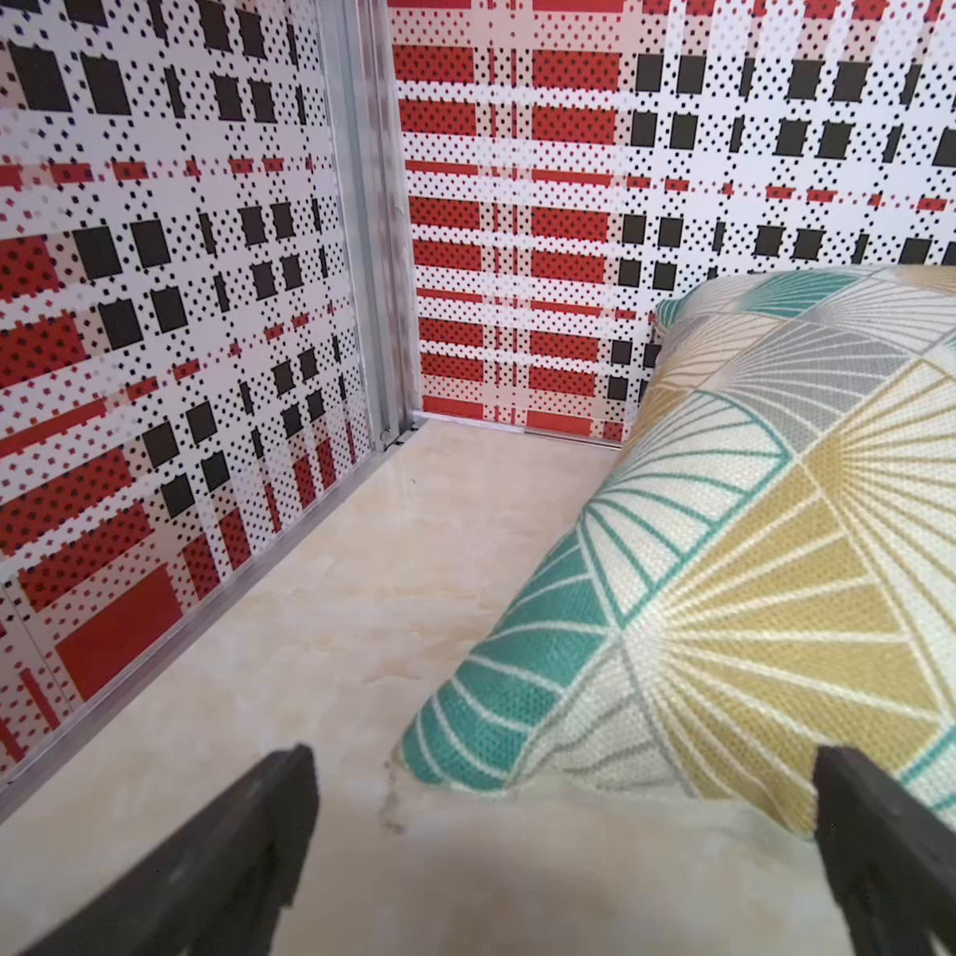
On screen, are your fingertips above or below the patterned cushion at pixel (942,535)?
The fingertips appear below the patterned cushion at pixel (942,535) in the photo.

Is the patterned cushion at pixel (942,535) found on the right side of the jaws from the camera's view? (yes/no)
Yes.

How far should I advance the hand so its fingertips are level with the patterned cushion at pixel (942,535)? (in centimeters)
6.0 cm along the approach axis.

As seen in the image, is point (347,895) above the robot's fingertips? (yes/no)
No.

